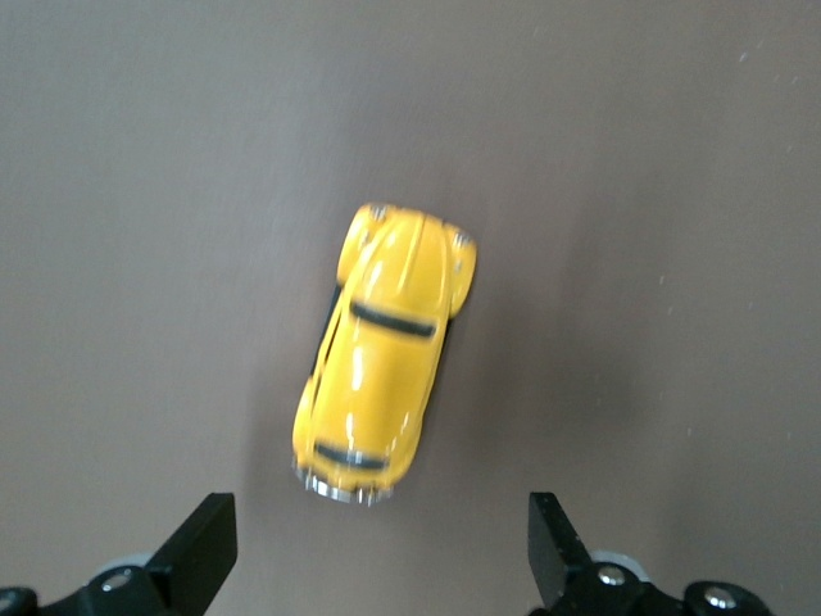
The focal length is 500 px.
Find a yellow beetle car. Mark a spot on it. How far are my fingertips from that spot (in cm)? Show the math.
Where the fingertips would meet: pixel (383, 501), depth ≈ 16.4 cm
Yellow beetle car: pixel (406, 268), depth ≈ 16.9 cm
Forward = object depth − fingertip depth = 16.9 − 16.4 = 0.5 cm
Right of the fingertips ≈ 0.7 cm
Down from the fingertips ≈ -7.7 cm
Distance = √(forward² + right² + down²) = √(0.5² + 0.7² + (-7.7)²) = 7.7 cm
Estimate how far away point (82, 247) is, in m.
0.185
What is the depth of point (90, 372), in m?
0.191
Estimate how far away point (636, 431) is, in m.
0.206
